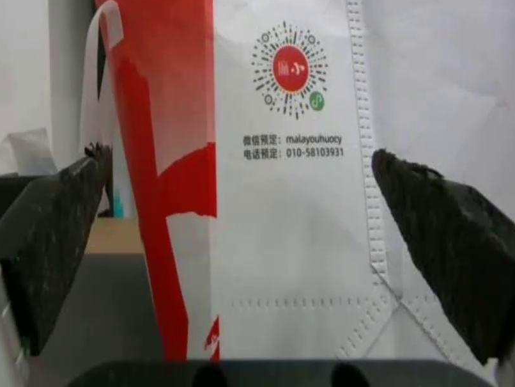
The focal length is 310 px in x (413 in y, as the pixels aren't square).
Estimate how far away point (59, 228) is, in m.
0.087
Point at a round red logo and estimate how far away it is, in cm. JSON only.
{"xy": [290, 64], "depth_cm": 19.0}
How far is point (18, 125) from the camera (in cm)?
84.8
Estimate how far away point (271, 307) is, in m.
0.182
